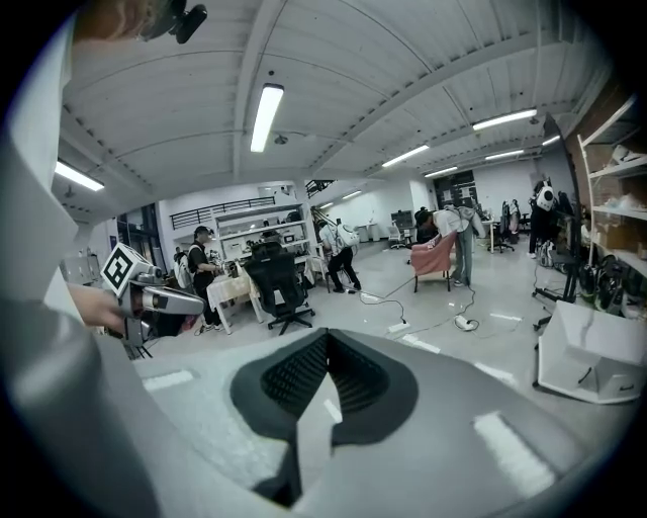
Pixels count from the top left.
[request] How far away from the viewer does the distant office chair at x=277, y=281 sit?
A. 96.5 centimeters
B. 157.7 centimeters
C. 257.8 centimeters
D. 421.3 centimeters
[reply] B
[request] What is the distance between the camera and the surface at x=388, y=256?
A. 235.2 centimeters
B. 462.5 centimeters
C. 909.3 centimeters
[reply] B
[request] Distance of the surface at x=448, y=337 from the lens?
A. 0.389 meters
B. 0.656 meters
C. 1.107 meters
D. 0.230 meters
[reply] C
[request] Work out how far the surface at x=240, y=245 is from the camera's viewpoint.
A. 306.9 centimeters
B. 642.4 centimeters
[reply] A
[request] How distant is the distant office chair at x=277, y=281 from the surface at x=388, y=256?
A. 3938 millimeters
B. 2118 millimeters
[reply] A
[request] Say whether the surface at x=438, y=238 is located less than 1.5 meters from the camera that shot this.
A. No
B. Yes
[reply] A
